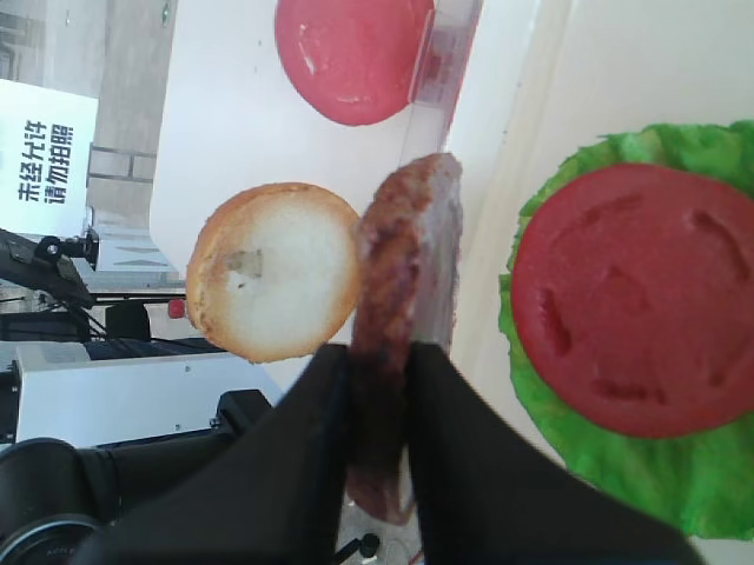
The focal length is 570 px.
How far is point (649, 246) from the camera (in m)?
0.17
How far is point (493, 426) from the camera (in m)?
0.09
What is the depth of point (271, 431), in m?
0.08
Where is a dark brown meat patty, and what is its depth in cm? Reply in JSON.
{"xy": [401, 283], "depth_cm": 10.7}
